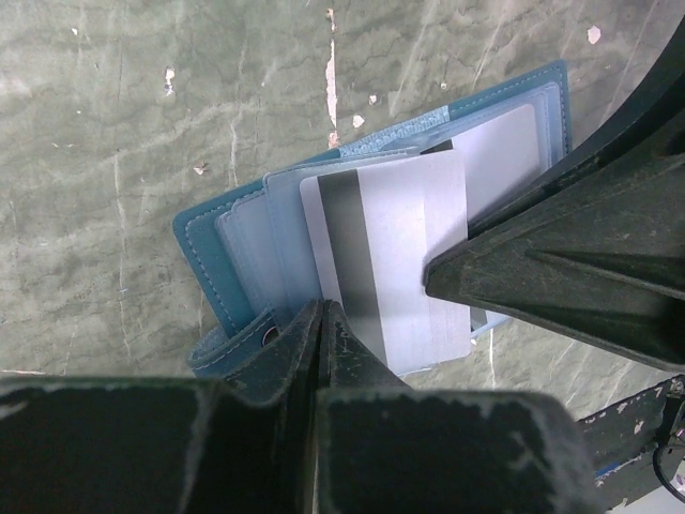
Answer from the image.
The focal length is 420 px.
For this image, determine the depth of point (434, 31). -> 6 inches
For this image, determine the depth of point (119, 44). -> 4 inches
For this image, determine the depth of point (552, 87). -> 6 inches
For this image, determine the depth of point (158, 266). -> 5 inches
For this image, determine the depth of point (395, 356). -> 7 inches
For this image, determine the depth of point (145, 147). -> 5 inches
